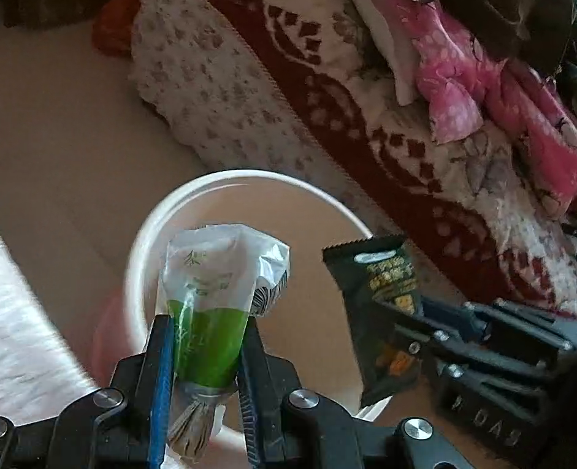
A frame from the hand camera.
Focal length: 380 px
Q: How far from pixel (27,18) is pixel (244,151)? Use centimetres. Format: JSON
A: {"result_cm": 95.3}
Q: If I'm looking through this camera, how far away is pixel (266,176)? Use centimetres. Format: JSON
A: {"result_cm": 37.3}
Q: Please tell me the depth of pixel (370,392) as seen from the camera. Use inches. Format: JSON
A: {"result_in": 7.0}
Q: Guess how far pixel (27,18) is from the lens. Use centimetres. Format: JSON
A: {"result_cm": 87.9}
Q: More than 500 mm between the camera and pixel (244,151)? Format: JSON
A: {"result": true}
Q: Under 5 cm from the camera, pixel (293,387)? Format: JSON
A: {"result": false}
